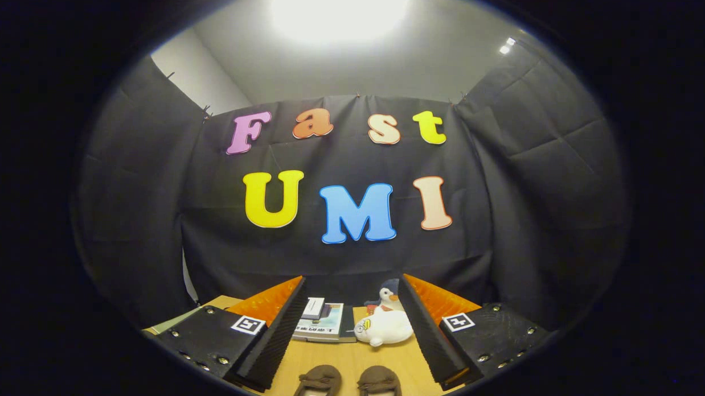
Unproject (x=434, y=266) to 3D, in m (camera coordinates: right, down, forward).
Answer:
(0.399, 0.380, 0.793)

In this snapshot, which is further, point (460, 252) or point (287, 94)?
point (287, 94)

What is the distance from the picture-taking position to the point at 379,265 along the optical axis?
2.716 feet

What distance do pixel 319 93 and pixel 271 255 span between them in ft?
8.13

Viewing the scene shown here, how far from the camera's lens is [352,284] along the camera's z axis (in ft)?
2.64

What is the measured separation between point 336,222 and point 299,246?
22.6 centimetres

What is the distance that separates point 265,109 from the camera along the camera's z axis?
102.9cm

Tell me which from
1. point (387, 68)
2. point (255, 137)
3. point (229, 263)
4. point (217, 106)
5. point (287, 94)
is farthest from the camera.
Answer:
point (287, 94)

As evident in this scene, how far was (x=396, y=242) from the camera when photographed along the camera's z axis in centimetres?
85.5

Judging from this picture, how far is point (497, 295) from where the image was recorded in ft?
1.95

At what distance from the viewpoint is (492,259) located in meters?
0.73

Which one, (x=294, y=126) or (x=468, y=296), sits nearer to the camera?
(x=468, y=296)

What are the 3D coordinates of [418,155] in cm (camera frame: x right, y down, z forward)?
(36.6, -27.8, 97.6)

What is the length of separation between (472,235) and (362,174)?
0.69 metres

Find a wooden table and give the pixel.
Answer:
[348, 357]

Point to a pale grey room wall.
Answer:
(200,78)

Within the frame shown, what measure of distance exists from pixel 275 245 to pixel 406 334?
731 mm

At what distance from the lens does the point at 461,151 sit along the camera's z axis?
0.96 m

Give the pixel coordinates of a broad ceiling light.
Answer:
(339, 13)

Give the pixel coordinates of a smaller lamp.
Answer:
(505, 48)

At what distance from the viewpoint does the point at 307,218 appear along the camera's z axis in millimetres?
882
